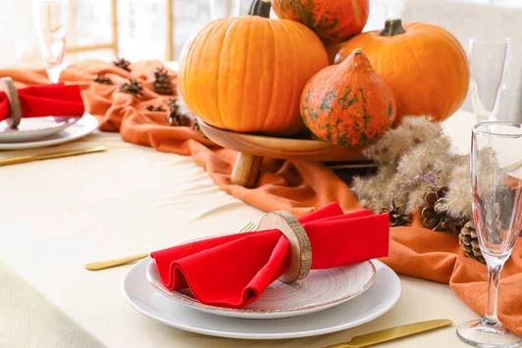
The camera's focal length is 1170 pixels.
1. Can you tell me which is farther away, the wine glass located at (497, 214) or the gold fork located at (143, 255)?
gold fork
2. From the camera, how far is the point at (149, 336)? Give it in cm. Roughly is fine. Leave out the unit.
111
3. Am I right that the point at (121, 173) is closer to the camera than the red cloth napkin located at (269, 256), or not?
No.
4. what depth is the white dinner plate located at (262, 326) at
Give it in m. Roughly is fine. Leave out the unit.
1.11
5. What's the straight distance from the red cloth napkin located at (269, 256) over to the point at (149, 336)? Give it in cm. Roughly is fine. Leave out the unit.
14
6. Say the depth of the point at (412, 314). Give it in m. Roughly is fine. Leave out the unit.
1.17
